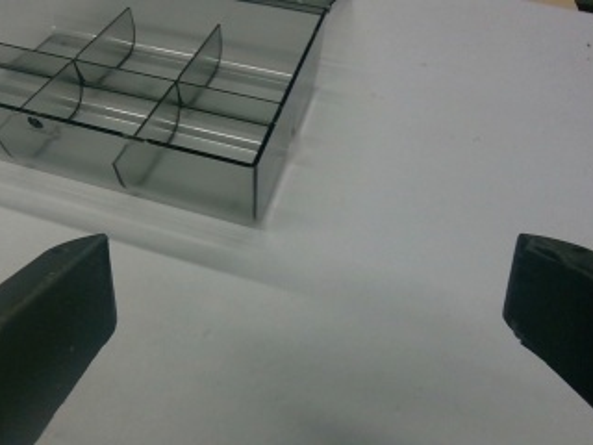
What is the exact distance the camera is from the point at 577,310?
0.073 metres

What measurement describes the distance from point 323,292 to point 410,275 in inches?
1.51

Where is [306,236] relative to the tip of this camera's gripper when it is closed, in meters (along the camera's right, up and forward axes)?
(0.003, 0.000, 0.067)

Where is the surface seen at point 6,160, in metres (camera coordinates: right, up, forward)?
(-0.143, 0.031, 0.188)

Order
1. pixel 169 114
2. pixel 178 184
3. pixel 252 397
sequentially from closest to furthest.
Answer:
pixel 252 397
pixel 178 184
pixel 169 114

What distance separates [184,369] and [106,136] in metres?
0.091

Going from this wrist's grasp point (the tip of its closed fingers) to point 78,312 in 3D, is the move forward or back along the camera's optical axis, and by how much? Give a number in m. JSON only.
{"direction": "back", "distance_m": 0.042}

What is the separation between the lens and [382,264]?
175mm

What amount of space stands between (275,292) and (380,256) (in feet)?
0.161

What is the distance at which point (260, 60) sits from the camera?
251 millimetres

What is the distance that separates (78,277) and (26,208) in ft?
0.437

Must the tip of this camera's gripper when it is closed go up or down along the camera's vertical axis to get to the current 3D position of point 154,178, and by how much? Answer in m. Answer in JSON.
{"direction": "up", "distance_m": 0.024}

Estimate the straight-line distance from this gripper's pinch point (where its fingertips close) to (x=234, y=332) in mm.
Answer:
58

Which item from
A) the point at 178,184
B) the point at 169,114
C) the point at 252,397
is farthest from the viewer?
the point at 169,114

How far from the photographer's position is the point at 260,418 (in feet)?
0.441

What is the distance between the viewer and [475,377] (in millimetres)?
150

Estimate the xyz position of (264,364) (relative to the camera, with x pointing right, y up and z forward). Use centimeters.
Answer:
(-1.2, -5.1, 14.5)

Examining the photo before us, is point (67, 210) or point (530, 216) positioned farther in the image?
point (530, 216)

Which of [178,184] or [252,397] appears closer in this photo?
[252,397]

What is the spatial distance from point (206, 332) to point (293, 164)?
0.314 feet

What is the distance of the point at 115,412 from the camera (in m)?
0.130

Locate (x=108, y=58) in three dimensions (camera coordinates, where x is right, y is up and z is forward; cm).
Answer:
(-11.0, 9.6, 22.7)

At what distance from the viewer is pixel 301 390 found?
0.141 meters

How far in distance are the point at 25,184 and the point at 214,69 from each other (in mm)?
121

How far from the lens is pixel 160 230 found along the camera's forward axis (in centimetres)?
17.4

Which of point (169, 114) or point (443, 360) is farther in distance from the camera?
point (169, 114)

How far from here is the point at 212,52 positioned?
0.227m
